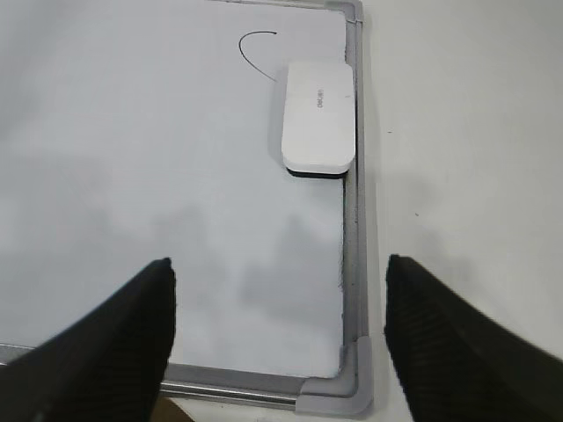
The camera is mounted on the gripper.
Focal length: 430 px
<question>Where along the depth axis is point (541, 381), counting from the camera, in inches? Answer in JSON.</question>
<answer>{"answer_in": 2.6}</answer>
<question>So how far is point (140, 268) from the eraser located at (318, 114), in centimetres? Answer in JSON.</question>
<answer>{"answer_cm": 19.1}</answer>
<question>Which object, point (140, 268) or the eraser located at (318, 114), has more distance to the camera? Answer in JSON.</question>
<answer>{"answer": "eraser located at (318, 114)"}</answer>
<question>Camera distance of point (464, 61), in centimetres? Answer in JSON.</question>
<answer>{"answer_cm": 46.5}</answer>
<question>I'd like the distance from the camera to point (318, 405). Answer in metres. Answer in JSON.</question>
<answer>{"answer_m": 0.263}</answer>
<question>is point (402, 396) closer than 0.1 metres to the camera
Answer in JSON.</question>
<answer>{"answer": false}</answer>
